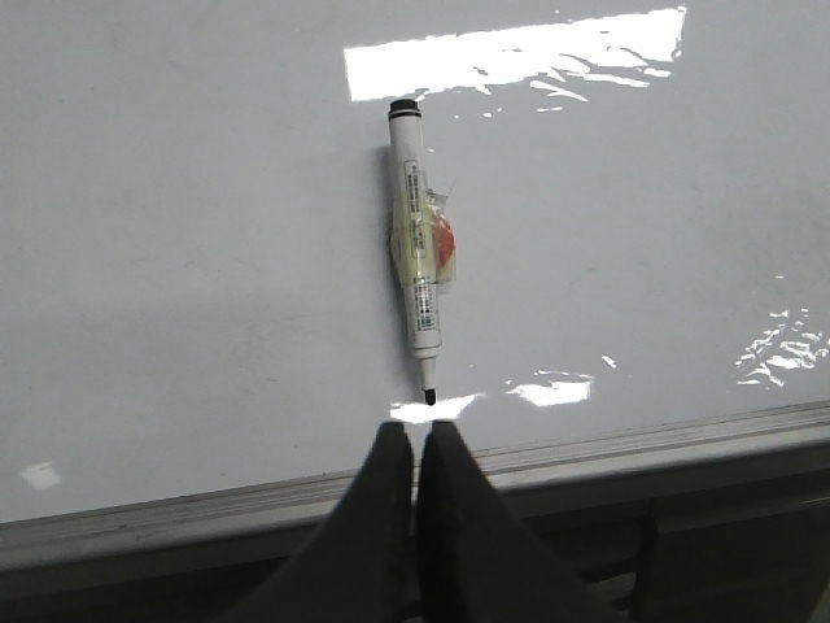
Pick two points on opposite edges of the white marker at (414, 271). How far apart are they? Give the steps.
Real span: about 13.5 cm
Opposite edges: (402, 100), (424, 396)
Span in pixels = sqrt((424 - 402)^2 + (396 - 100)^2) = 297 px
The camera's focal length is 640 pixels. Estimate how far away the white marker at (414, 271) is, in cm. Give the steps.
Distance = focal length * real span / span in pixels = 640 * 13.5 / 297 = 29.1 cm
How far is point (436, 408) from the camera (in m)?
0.300
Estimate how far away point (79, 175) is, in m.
0.299
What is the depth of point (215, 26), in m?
0.315
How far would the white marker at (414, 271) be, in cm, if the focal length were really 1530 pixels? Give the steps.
Distance = focal length * real span / span in pixels = 1530 * 13.5 / 297 = 69.5 cm
